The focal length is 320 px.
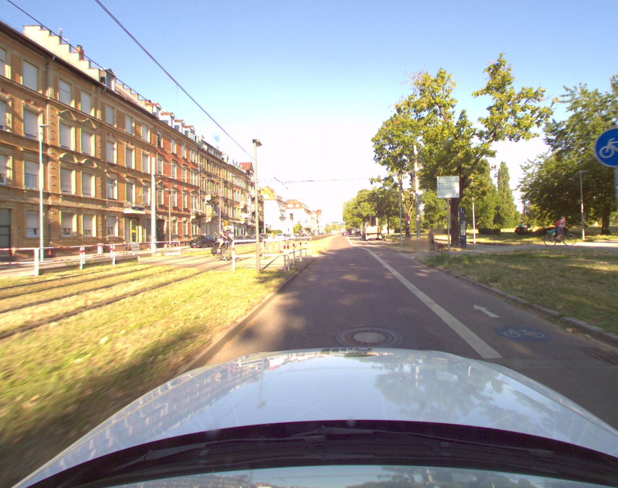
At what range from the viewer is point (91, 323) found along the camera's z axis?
5.31 m

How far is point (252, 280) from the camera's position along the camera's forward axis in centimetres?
932

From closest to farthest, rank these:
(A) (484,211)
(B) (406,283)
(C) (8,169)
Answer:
(B) (406,283) < (C) (8,169) < (A) (484,211)

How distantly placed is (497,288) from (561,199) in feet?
84.1

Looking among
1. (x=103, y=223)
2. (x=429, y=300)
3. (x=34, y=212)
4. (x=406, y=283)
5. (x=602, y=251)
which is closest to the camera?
(x=429, y=300)

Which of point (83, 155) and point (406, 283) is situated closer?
point (406, 283)

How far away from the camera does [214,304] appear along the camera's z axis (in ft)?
19.9

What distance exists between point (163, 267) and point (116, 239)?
2386 centimetres

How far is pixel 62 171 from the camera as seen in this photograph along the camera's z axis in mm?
28504

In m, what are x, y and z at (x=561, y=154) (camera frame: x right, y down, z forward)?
(21.37, -7.45, 24.19)

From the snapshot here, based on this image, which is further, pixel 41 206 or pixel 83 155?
pixel 83 155

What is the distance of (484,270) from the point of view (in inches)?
385

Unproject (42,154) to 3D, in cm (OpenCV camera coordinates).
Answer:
(-2037, -689, 2670)

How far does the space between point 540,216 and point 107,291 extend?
30742mm

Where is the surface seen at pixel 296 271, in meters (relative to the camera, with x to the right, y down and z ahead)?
(-0.34, 0.95, 11.23)

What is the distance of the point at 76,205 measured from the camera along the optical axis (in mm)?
29602

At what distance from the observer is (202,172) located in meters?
53.9

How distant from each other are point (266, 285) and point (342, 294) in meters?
1.94

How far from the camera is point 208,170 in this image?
56.2 metres

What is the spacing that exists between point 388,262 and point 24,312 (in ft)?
41.8

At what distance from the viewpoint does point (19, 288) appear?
10.0m

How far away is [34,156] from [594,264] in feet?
114

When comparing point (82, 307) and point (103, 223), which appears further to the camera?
point (103, 223)
